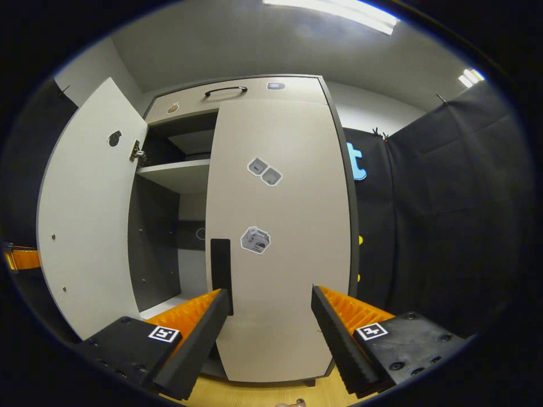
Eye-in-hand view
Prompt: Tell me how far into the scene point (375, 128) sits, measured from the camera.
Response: approximately 1.183 meters

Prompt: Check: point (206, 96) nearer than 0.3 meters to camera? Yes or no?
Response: no

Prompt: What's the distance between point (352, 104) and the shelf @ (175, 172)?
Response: approximately 1.739 meters

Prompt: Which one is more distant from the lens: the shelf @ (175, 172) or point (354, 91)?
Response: point (354, 91)

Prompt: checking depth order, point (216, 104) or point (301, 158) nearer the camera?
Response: point (301, 158)

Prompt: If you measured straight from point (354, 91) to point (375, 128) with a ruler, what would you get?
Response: approximately 0.770 meters

